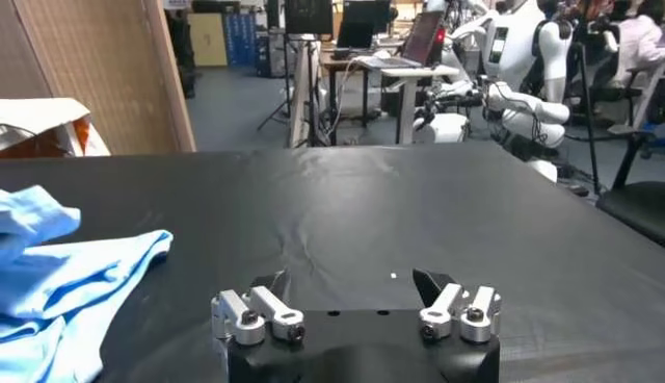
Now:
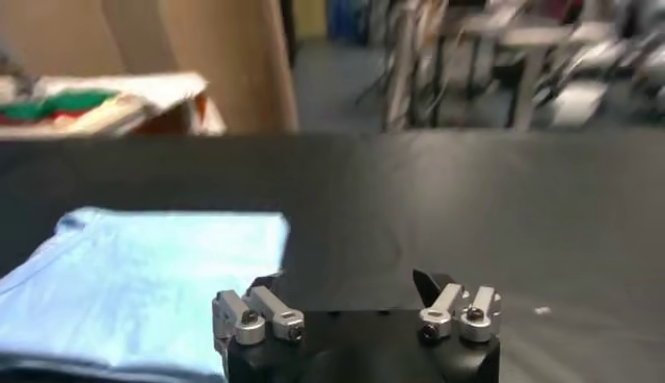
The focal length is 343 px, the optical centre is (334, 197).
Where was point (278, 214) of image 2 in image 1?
[168, 225]
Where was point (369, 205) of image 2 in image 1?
[258, 210]
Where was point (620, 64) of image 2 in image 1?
[472, 92]
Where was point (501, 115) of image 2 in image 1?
[390, 138]
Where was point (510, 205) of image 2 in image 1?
[378, 201]
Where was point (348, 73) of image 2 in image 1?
[250, 101]
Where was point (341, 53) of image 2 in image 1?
[242, 82]
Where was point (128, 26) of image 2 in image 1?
out of view
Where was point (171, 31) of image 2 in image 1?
[42, 51]
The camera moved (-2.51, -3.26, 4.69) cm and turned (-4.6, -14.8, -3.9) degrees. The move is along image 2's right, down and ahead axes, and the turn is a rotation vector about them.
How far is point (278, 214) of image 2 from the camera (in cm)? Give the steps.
In image 1: (168, 225)
Lens distortion: small
Corrected for the turn = (168, 225) rotated by (4.6, 14.8, 3.9) degrees = (267, 189)
Disparity in y = 189 − 214 = -25 px
Pixels from centre = 189 − 197 = -8 px
Depth = (focal length × move down − pixels from centre × move ahead) ÷ disparity = (343 × (-3.26) − (-8) × 4.69) ÷ (-25) = (-1118.18 − (-37.52)) ÷ (-25) = -1080.66 ÷ (-25) = 43.2 cm
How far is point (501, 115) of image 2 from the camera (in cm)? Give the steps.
In image 1: (390, 138)
Lens distortion: small
Corrected for the turn = (390, 138) rotated by (4.6, 14.8, 3.9) degrees = (495, 110)
Disparity in x = 495 − 501 = -6 px, too small to triangulate
Estimated depth ≈ 279.5 cm
